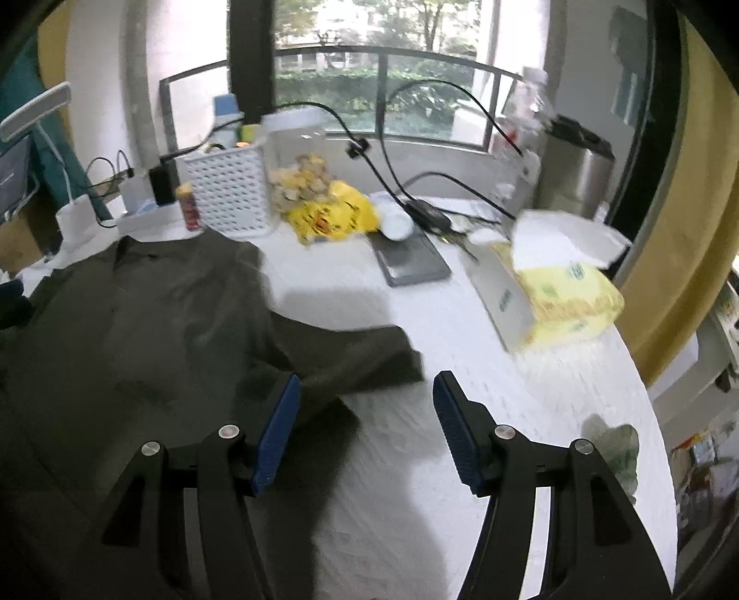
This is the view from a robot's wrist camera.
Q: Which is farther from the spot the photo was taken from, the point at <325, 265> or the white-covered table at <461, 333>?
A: The point at <325, 265>.
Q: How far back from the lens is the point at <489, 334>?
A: 21.7 centimeters.
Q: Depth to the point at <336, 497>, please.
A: 13.2 centimeters.
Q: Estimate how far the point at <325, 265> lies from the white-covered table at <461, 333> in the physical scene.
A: 14.6 centimeters.
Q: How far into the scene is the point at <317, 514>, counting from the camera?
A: 12.3 centimeters.
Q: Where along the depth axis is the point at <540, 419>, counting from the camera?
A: 16.0 centimeters.
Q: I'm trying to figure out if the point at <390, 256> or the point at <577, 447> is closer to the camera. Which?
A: The point at <577, 447>.
